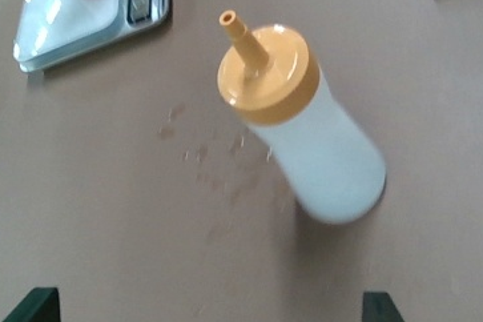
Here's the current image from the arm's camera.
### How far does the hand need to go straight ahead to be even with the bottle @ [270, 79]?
0.105 m

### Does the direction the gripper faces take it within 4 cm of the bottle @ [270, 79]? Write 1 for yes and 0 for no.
0

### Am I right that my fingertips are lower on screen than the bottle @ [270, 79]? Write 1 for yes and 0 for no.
1

